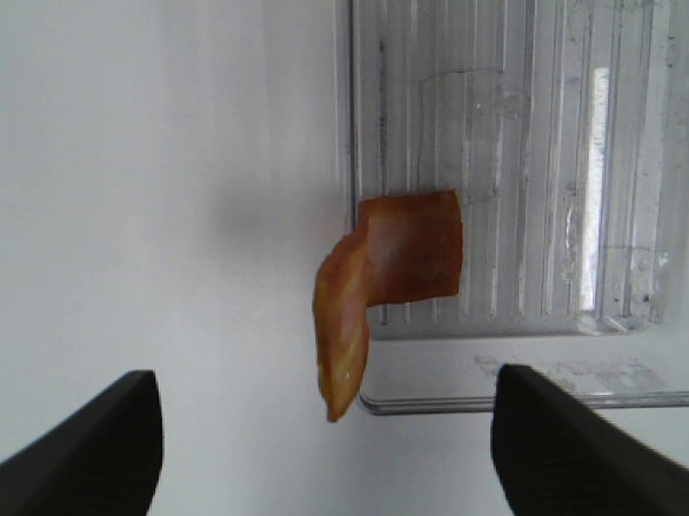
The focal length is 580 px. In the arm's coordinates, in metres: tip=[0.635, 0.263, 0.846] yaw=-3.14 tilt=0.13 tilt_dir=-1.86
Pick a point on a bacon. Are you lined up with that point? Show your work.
Bacon: at (380, 276)
Where the gripper would land: (320, 364)
Gap right in the picture ≈ 0.028 m
Gap up in the picture ≈ -0.001 m
Picture right, in the arm's axes = (cos(yaw), sin(yaw)) = (cos(-3.14), sin(-3.14)) = (-1.000, -0.002)
Picture up, in the arm's axes = (-sin(yaw), cos(yaw)) = (0.002, -1.000)
Move = gap right × picture right + gap up × picture up = 0.028 × (-1.000, -0.002) + (-0.001) × (0.002, -1.000) = (-0.028, 0.001) m
Goal = tip + move = (0.635, 0.263) + (-0.028, 0.001) = (0.607, 0.264) m
Distance to move = √((-0.028)² + 0.001²) = 0.028 m
Lined up (within 0.02 m)? 0.028 ≥ 0.02, so no
